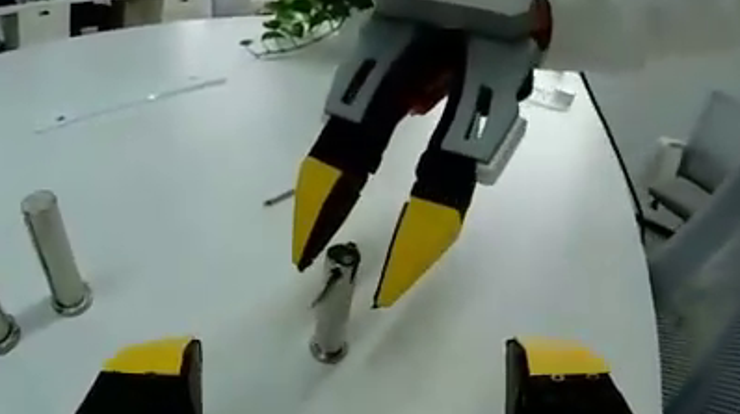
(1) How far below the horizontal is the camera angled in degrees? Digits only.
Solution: 32
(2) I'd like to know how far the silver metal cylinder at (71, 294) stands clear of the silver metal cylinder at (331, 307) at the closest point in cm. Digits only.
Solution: 11.9
